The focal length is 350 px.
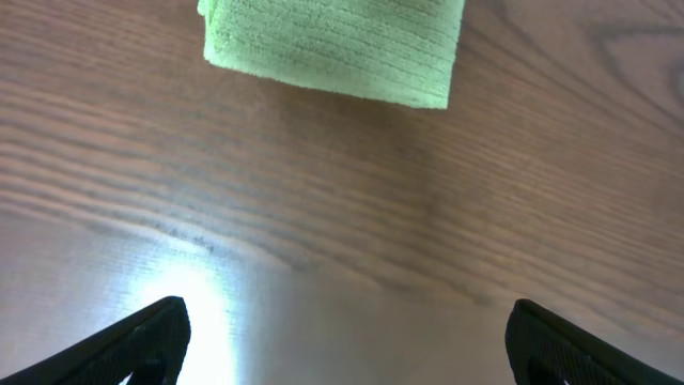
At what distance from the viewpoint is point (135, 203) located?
23.1 centimetres

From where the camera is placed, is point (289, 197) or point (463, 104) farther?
point (463, 104)

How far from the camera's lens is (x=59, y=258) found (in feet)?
0.74

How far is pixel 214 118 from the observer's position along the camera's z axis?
236 mm

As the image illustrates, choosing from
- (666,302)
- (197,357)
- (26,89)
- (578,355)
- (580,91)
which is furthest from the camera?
(666,302)

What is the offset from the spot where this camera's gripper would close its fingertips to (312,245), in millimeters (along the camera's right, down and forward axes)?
(-23, 6, 167)

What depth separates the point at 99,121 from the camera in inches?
8.68

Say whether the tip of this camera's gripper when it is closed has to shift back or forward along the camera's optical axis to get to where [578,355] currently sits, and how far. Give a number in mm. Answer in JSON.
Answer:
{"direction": "back", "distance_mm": 30}

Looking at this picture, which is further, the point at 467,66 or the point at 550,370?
the point at 467,66

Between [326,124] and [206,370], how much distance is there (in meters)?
0.20

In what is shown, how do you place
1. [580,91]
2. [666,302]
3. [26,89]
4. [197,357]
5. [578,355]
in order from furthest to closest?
1. [666,302]
2. [580,91]
3. [197,357]
4. [26,89]
5. [578,355]

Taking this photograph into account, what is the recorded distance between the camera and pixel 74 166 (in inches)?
8.68

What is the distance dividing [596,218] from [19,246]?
45.3 centimetres

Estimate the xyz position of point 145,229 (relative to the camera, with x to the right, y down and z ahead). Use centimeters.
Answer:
(-13.5, 2.5, 23.4)

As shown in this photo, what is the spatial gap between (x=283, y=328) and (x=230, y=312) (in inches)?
1.66

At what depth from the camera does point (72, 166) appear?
22.0 centimetres

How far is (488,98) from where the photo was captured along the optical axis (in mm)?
280

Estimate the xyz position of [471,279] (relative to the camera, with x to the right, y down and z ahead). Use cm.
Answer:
(11.0, 7.4, 29.8)

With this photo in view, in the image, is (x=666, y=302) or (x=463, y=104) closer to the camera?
(x=463, y=104)

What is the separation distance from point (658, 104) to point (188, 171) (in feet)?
1.35

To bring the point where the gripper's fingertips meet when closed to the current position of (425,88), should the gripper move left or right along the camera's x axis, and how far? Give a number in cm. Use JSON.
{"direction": "right", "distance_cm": 5.6}

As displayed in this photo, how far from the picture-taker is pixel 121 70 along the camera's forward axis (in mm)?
220

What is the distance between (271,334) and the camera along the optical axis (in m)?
0.26

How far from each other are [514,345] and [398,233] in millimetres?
187

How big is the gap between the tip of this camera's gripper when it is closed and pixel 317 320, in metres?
0.19

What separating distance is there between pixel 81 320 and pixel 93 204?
8.0cm

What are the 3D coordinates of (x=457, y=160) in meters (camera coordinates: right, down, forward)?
(0.092, -0.026, 0.280)
